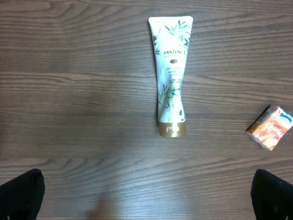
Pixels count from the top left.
| estimated 3D distance, the orange box at column 272, row 127 to the Pantene tube at column 171, row 76 | 8.3 inches |
| the orange box at column 272, row 127 length | 3.0 inches |
